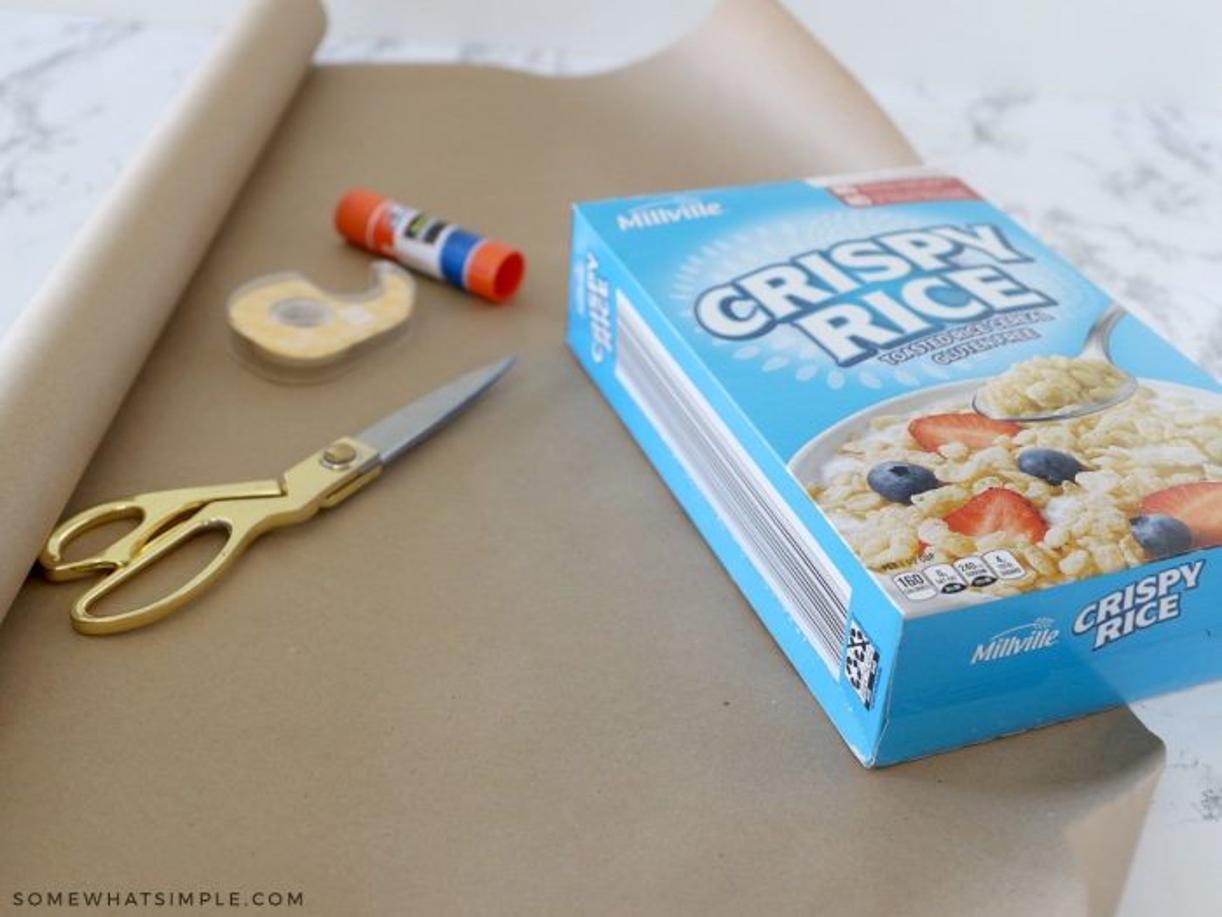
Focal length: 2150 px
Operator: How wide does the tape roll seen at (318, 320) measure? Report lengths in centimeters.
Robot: around 4.4 centimeters
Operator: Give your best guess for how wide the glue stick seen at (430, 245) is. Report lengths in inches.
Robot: around 1.0 inches
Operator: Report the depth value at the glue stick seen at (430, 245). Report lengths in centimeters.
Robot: around 104.2 centimeters
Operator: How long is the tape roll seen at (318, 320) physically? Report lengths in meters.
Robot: around 0.084 meters
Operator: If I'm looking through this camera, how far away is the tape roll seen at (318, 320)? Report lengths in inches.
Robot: around 39.0 inches
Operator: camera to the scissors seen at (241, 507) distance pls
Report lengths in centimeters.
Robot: around 86.6 centimeters
